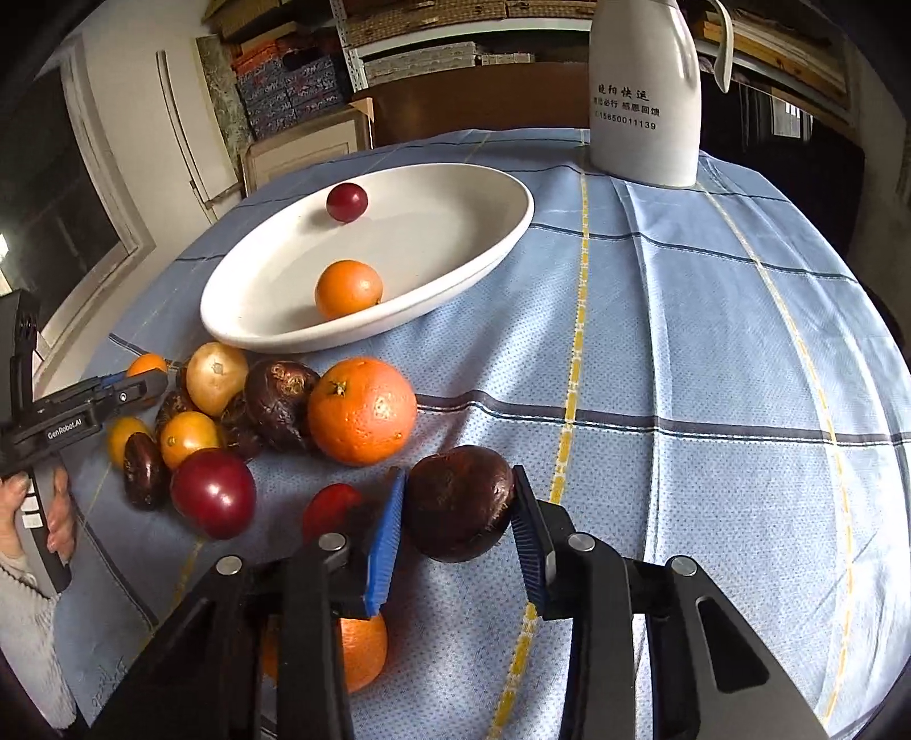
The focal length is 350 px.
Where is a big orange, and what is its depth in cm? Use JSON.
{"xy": [362, 407], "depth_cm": 12.5}
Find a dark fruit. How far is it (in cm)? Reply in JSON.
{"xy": [456, 492], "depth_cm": 9.9}
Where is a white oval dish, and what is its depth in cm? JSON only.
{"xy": [434, 227], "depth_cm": 26.2}
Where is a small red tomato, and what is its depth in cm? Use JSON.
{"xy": [346, 201], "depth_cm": 27.4}
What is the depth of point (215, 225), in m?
0.47
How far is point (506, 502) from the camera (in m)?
0.10
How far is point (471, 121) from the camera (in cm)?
91.9
